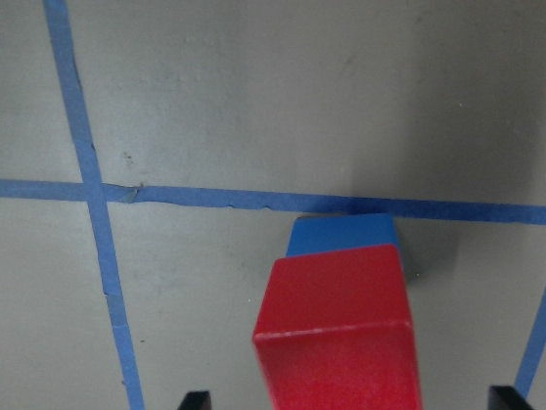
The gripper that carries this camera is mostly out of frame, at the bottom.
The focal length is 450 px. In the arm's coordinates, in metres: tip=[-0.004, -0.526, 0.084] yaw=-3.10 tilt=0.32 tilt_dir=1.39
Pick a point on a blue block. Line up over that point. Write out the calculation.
Blue block: at (314, 234)
Going straight down, the gripper lands at: (347, 401)
Error right in the picture ≈ -0.016 m
Error up in the picture ≈ 0.036 m
Picture right, in the arm's axes = (cos(yaw), sin(yaw)) = (cos(-3.10), sin(-3.10)) = (-0.999, -0.042)
Picture up, in the arm's axes = (-sin(yaw), cos(yaw)) = (0.042, -0.999)
Move = error right × picture right + error up × picture up = -0.016 × (-0.999, -0.042) + 0.036 × (0.042, -0.999) = (0.017, -0.035) m
Goal = tip + move = (-0.004, -0.526) + (0.017, -0.035) = (0.013, -0.561) m
Length of the move = √(0.017² + (-0.035)²) = 0.039 m
Already lined up (within 0.02 m)? 0.039 ≥ 0.02, so no
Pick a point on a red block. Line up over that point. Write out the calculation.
Red block: at (334, 333)
Going straight down, the gripper lands at: (347, 401)
Error right in the picture ≈ -0.004 m
Error up in the picture ≈ 0.036 m
Picture right, in the arm's axes = (cos(yaw), sin(yaw)) = (cos(-3.10), sin(-3.10)) = (-0.999, -0.042)
Picture up, in the arm's axes = (-sin(yaw), cos(yaw)) = (0.042, -0.999)
Move = error right × picture right + error up × picture up = -0.004 × (-0.999, -0.042) + 0.036 × (0.042, -0.999) = (0.006, -0.036) m
Goal = tip + move = (-0.004, -0.526) + (0.006, -0.036) = (0.002, -0.562) m
Length of the move = √(0.006² + (-0.036)²) = 0.036 m
Already lined up (within 0.02 m)? 0.036 ≥ 0.02, so no
